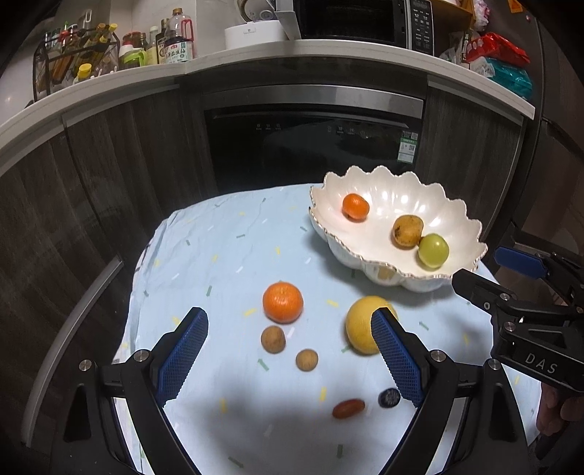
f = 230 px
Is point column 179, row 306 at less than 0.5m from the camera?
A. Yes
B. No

A.

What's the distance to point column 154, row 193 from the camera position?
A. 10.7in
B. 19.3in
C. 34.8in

B.

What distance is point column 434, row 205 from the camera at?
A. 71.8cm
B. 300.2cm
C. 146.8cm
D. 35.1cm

D.

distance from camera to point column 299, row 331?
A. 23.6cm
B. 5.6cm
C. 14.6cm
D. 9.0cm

A.

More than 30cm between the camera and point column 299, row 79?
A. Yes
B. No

A.

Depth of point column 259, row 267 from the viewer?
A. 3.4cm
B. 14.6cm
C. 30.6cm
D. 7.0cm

C.

